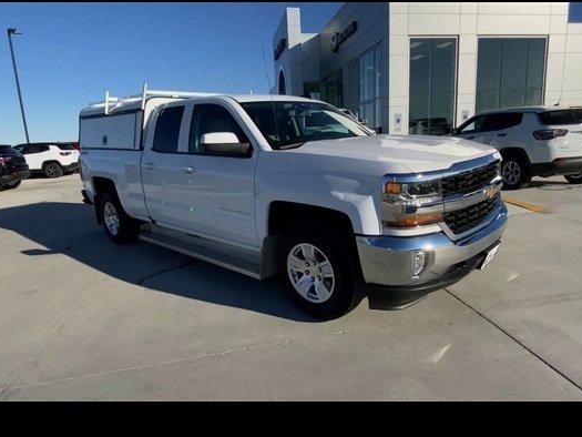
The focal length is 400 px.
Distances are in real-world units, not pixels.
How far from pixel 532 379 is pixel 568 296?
151 cm

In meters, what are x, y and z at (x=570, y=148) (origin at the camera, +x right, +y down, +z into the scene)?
(5.57, -1.40, 7.85)

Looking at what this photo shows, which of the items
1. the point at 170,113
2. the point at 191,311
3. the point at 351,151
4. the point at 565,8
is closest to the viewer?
the point at 351,151

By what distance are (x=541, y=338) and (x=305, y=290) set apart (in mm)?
1817

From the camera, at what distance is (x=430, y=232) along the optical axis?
9.29 ft

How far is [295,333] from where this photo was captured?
3.27 m

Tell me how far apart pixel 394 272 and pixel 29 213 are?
966 cm

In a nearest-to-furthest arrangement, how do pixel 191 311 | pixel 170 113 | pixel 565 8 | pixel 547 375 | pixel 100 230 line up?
pixel 547 375 → pixel 191 311 → pixel 170 113 → pixel 100 230 → pixel 565 8

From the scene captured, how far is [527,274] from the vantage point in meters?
4.13

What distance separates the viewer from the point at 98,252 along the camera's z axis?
19.5ft

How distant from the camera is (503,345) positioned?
2925mm

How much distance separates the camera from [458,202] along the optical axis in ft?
9.71

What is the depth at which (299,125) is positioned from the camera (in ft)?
13.2

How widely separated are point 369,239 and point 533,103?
19.6m

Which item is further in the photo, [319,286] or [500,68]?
[500,68]

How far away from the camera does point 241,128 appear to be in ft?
12.5

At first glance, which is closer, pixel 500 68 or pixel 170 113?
pixel 170 113

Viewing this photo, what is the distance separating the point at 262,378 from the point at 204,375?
0.41 m

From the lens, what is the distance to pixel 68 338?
3.48m

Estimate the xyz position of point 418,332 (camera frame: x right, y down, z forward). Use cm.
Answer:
(101, 89, 318)

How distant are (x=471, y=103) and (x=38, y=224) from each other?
1707cm

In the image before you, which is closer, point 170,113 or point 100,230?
point 170,113

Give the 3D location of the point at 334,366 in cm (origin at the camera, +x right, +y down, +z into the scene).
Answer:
(30, 102, 280)
